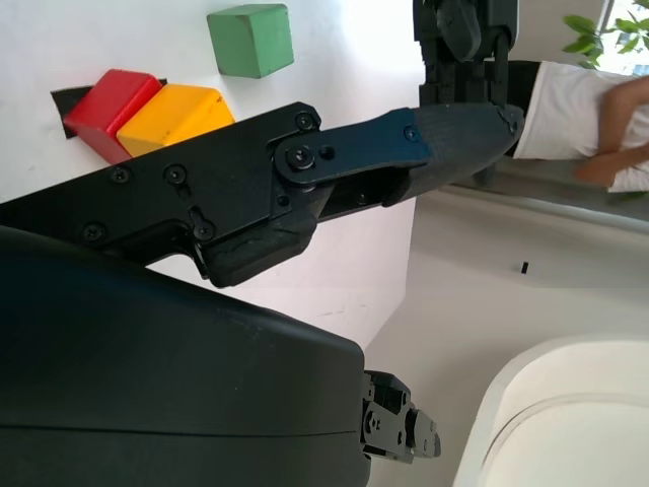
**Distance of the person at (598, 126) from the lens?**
About 1.321 m

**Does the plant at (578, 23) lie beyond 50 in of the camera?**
Yep

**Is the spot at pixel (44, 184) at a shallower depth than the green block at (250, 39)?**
Yep

